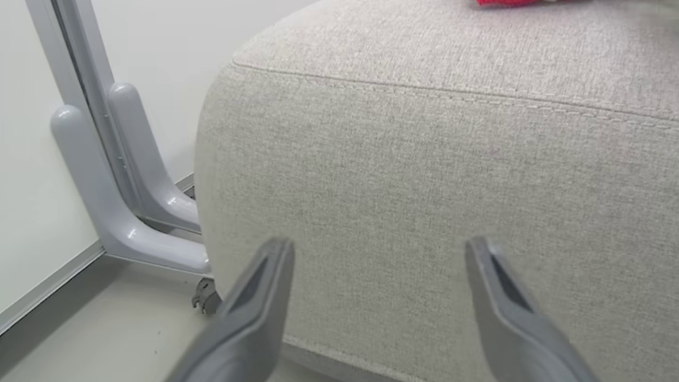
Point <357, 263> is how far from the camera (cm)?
29 cm

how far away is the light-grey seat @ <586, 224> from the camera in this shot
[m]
0.22 m

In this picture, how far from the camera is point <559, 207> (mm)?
220 mm

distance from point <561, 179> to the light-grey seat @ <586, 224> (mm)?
26 mm

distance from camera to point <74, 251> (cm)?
56 cm

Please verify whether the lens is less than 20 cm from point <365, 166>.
nope

